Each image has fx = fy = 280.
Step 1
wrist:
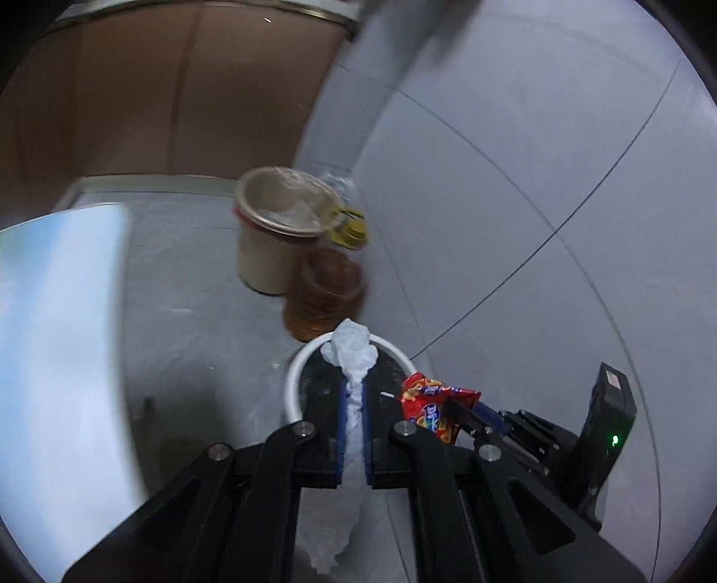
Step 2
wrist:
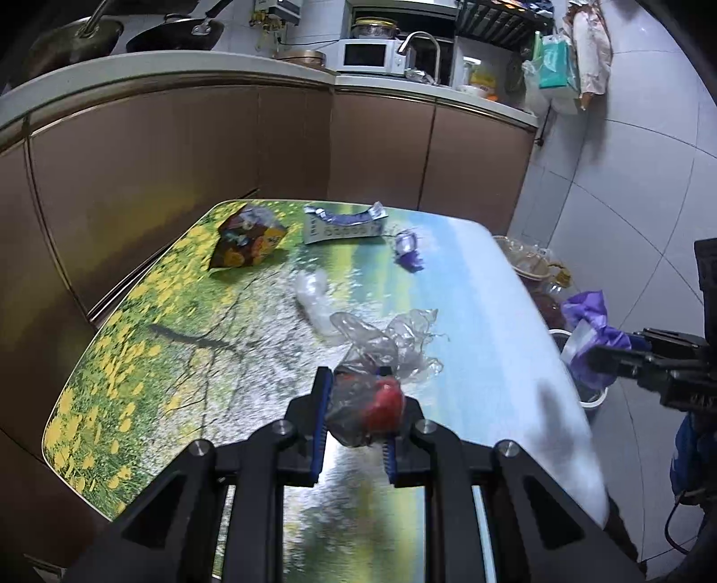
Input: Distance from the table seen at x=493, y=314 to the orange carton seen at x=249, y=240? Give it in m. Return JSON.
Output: {"value_m": 0.323}
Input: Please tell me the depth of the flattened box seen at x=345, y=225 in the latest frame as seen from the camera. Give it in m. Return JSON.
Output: {"value_m": 0.395}
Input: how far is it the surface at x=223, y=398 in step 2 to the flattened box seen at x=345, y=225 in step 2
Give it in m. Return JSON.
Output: {"value_m": 0.289}
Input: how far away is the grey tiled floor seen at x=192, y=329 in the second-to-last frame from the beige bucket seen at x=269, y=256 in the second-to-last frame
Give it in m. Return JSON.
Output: {"value_m": 0.272}
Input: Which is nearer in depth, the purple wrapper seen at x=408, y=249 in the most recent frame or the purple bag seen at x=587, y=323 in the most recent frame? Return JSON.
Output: {"value": "purple bag"}
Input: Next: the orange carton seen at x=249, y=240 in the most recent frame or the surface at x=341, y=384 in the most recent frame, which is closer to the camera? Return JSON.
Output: {"value": "surface at x=341, y=384 in the most recent frame"}
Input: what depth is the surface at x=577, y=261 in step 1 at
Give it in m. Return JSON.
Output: {"value_m": 0.240}
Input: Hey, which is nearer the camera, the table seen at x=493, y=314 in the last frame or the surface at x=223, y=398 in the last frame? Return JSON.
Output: {"value": "surface at x=223, y=398 in the last frame"}
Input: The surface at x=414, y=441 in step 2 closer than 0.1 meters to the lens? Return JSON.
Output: {"value": true}
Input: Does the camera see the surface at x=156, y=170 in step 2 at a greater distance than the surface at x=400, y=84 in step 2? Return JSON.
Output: {"value": false}
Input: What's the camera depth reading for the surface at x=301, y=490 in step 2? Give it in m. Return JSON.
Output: {"value_m": 0.158}
